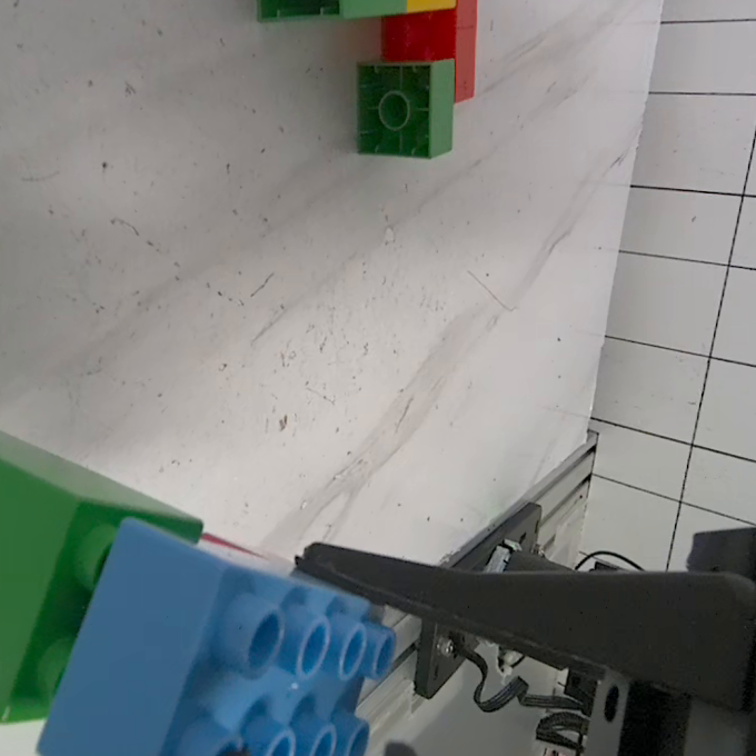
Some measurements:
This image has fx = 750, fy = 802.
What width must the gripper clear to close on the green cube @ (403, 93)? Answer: approx. 3.6cm
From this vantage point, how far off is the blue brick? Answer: approx. 10.1cm
